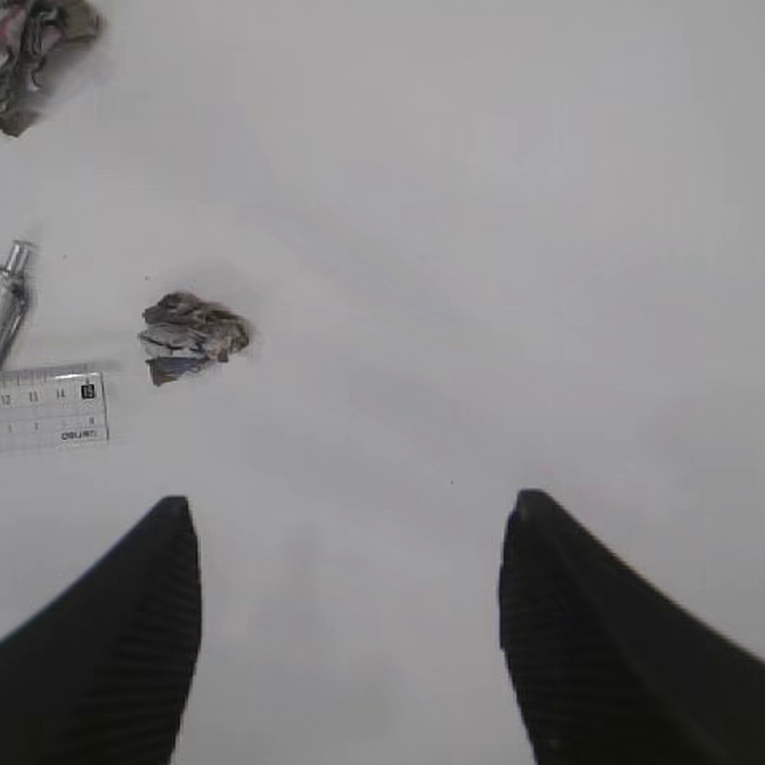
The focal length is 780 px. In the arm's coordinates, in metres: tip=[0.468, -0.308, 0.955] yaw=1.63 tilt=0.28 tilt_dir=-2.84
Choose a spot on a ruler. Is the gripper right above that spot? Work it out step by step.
Ruler: at (50, 407)
Going straight down, the gripper lands at: (367, 352)
Error right in the image ≈ -0.116 m
Error up in the image ≈ -0.020 m
Image right, in the arm's axes = (cos(yaw), sin(yaw)) = (cos(1.63), sin(1.63)) = (-0.059, 0.998)
Image up, in the arm's axes = (-sin(yaw), cos(yaw)) = (-0.998, -0.059)
Move = error right × image right + error up × image up = -0.116 × (-0.059, 0.998) + (-0.020) × (-0.998, -0.059) = (0.027, -0.115) m
Goal = tip + move = (0.468, -0.308) + (0.027, -0.115) = (0.495, -0.423) m
Distance to move = √(0.027² + (-0.115)²) = 0.118 m
Lined up (within 0.02 m)? 0.118 ≥ 0.02, so no
